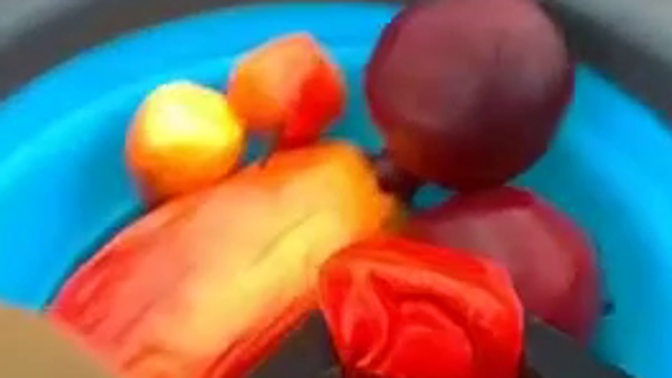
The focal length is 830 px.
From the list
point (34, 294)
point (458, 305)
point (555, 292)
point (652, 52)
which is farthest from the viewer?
point (34, 294)

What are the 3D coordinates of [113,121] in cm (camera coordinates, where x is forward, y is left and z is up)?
(21.2, 5.7, 1.7)

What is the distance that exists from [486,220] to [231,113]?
2.90 inches

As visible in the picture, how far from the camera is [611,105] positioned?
18.9cm

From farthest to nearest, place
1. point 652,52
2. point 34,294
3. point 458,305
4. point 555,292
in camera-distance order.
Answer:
point 34,294, point 652,52, point 555,292, point 458,305

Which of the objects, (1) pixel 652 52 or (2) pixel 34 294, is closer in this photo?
(1) pixel 652 52

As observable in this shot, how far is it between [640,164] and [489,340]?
0.345 ft

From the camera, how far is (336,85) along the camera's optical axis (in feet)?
0.693

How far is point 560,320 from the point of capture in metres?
0.161

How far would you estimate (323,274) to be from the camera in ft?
0.341

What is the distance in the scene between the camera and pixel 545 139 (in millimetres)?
180

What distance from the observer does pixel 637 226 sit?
0.181 metres

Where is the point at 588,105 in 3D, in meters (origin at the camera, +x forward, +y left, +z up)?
(0.192, -0.059, 0.019)

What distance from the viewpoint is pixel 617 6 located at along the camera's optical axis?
0.190m

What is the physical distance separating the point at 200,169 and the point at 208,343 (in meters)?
0.051

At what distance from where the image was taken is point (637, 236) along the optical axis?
0.180 meters

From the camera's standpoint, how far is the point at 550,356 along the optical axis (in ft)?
0.290

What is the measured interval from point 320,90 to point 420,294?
0.118 metres

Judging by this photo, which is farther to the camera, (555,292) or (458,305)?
(555,292)

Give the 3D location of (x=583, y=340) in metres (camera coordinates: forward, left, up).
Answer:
(0.165, -0.050, -0.030)

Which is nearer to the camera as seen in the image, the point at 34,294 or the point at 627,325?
the point at 627,325

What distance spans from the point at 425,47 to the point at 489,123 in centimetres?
2.2

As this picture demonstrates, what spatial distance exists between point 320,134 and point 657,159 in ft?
0.263
